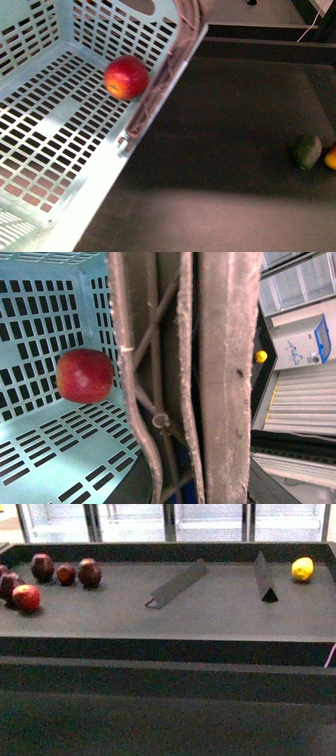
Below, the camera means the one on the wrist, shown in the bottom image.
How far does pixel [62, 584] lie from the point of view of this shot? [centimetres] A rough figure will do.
Depth: 142 cm.
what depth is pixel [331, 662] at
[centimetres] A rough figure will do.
I'd say 83 cm.
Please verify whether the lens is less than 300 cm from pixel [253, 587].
yes
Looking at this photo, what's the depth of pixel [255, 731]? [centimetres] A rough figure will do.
70 cm from the camera.
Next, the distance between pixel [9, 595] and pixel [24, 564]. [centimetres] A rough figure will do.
Approximately 37 cm.
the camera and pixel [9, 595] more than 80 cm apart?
yes
